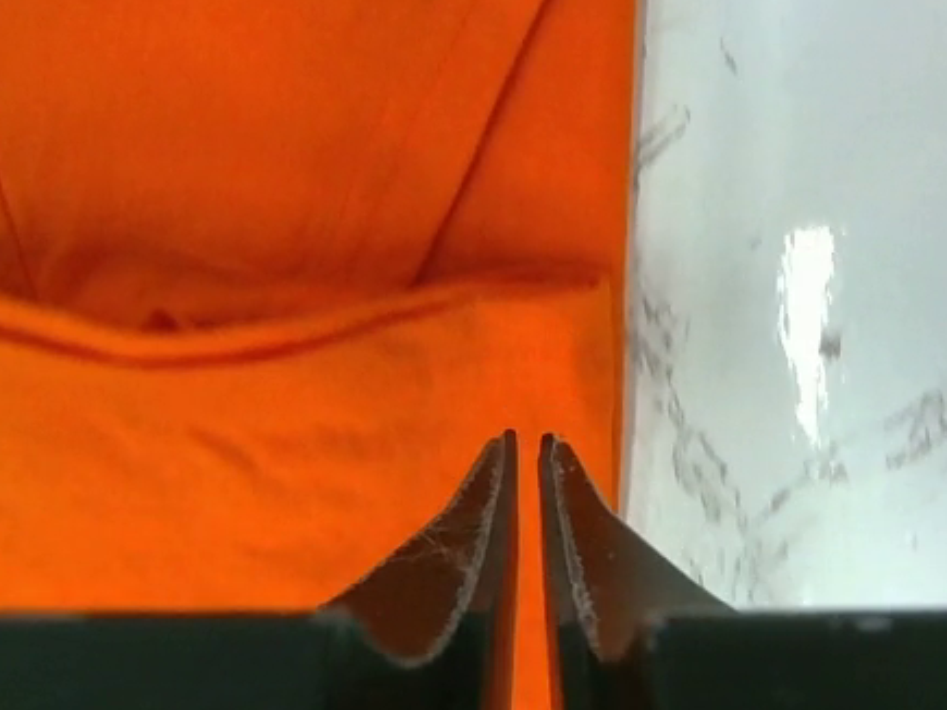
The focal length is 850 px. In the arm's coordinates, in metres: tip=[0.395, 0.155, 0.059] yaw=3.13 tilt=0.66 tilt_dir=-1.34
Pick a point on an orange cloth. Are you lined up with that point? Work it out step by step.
Orange cloth: pixel (240, 112)
Going straight down, the gripper lands at: (559, 401)
Offset right in the image ≈ -0.067 m
Offset up in the image ≈ 0.061 m
Image right, in the arm's axes = (cos(yaw), sin(yaw)) = (cos(3.13), sin(3.13)) = (-1.000, 0.012)
Image up, in the arm's axes = (-sin(yaw), cos(yaw)) = (-0.012, -1.000)
Move = offset right × image right + offset up × image up = -0.067 × (-1.000, 0.012) + 0.061 × (-0.012, -1.000) = (0.066, -0.062) m
Target = tip + move = (0.395, 0.155) + (0.066, -0.062) = (0.461, 0.093) m
Length of the move = √(0.066² + (-0.062)²) = 0.091 m
Lined up (within 0.02 m)? 0.091 ≥ 0.02, so no
